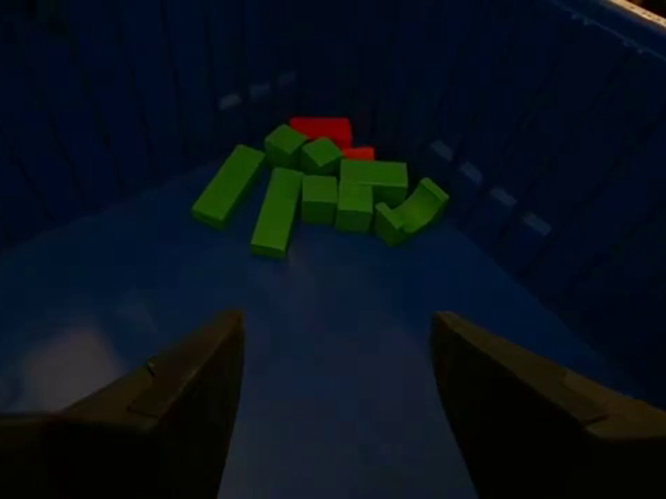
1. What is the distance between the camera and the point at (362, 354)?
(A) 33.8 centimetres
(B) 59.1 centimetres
A
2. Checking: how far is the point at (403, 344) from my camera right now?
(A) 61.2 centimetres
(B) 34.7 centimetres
B
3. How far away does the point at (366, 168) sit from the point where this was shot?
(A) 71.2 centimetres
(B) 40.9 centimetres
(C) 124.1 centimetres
B
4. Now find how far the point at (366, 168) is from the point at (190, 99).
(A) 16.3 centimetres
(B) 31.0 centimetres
A
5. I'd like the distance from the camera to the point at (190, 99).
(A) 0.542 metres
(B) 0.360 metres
B
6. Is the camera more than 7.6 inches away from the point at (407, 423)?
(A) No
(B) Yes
B
